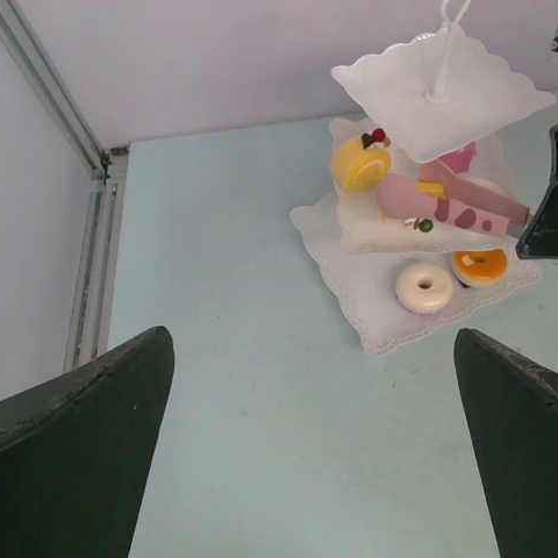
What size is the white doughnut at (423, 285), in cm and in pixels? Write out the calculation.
Physical size ≈ 6.8 cm
Edges: (395, 288), (452, 288)
Size in pixels = 452 − 395 = 57 px
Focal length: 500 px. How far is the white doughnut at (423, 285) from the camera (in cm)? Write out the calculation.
Distance from the camera = focal length × physical size / size in pixels = 500 × 6.8 / 57 = 59.6 cm
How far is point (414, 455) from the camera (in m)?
0.540
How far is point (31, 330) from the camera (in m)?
0.611
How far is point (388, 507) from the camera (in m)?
0.515
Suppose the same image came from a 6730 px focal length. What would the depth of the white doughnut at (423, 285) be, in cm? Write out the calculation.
Distance from the camera = focal length × physical size / size in pixels = 6730 × 6.8 / 57 = 802.9 cm
